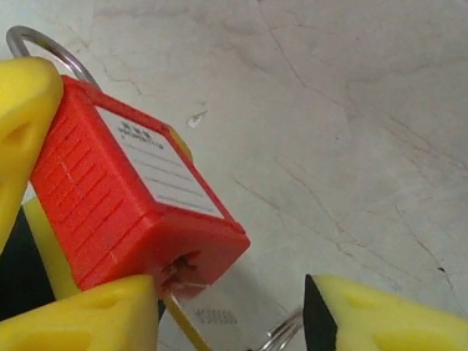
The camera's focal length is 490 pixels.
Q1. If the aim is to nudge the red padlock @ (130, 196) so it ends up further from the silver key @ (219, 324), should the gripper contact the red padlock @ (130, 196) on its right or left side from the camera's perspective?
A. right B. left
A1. A.

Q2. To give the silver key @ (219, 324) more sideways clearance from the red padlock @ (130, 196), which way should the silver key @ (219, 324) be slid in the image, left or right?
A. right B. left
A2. A.

